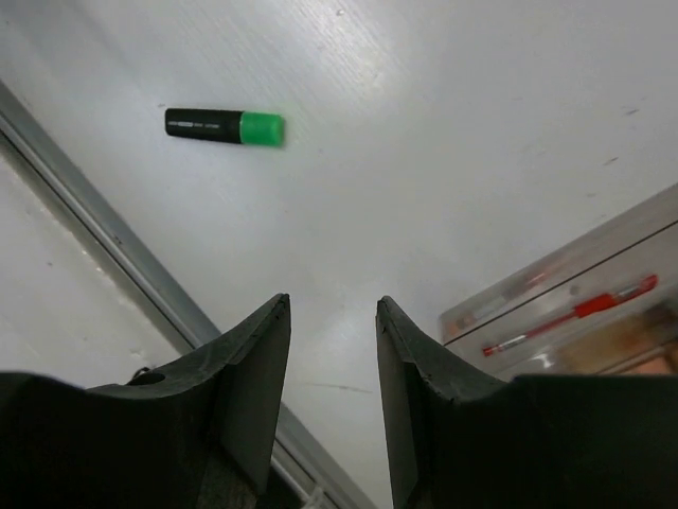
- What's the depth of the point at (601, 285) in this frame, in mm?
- 344 millimetres.
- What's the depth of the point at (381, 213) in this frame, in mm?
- 360 millimetres.
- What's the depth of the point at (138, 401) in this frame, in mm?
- 45 millimetres.
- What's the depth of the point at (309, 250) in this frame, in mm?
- 380 millimetres.
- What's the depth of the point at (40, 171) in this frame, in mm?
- 406 millimetres.
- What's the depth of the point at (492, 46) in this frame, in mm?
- 313 millimetres.
